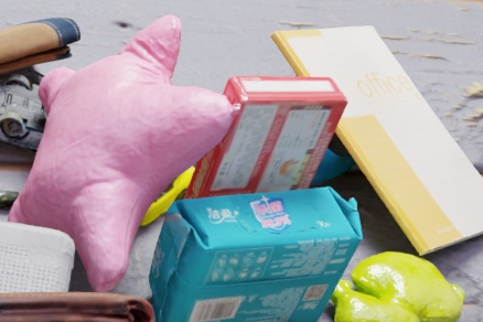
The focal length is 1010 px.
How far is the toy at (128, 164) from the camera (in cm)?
63.9
